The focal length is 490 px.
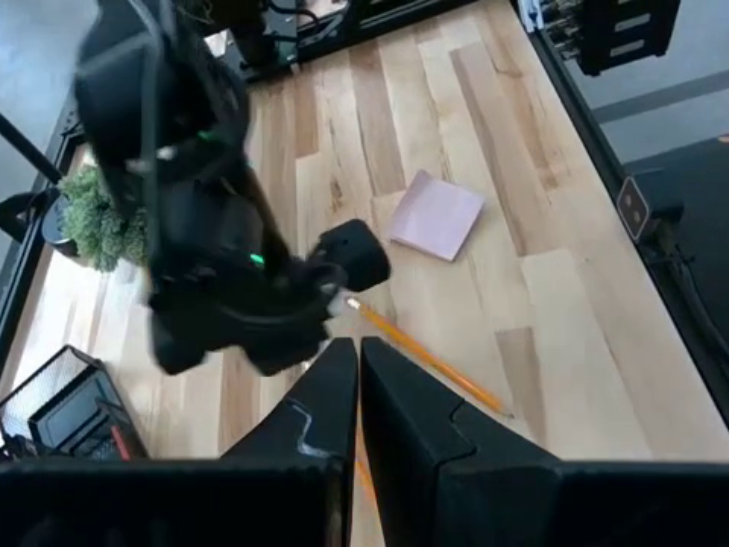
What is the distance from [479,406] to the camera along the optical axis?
0.42 meters

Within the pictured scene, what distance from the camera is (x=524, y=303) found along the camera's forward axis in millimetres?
453

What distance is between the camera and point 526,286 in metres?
0.46

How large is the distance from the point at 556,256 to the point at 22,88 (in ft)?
12.21

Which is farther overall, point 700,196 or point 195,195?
point 700,196

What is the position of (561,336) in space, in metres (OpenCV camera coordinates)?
(0.165, 0.053, 0.430)

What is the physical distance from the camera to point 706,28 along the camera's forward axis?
161.4 centimetres

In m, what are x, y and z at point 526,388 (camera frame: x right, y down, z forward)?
(0.132, 0.095, 0.416)

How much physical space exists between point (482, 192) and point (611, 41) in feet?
1.39

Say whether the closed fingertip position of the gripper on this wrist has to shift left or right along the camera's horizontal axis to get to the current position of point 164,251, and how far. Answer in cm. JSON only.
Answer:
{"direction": "left", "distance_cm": 9.3}

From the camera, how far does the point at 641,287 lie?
43.2cm

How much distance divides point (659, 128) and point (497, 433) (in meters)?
1.68

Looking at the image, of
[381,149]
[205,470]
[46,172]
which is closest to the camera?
[205,470]

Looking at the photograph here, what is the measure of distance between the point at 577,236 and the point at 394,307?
181 millimetres

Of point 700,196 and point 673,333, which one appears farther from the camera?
point 700,196

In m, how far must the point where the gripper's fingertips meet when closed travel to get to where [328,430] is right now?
0.05

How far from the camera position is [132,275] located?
2.000ft

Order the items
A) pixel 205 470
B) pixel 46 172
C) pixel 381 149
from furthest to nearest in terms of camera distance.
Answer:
pixel 46 172 → pixel 381 149 → pixel 205 470

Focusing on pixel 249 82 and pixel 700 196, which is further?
pixel 249 82

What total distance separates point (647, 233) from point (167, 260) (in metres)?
0.38

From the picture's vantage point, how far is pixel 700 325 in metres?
0.40

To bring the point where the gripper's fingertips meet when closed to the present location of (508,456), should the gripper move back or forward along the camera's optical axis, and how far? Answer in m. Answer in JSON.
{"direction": "back", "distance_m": 0.049}

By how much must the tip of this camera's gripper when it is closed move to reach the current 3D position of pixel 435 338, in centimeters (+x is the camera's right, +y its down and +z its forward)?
(6.3, 3.9, 34.9)

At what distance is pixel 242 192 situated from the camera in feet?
0.82

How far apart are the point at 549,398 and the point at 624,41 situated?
2.025 ft

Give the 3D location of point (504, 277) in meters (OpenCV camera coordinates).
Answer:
(0.129, 0.004, 0.471)

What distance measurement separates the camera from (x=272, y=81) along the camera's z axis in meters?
0.74
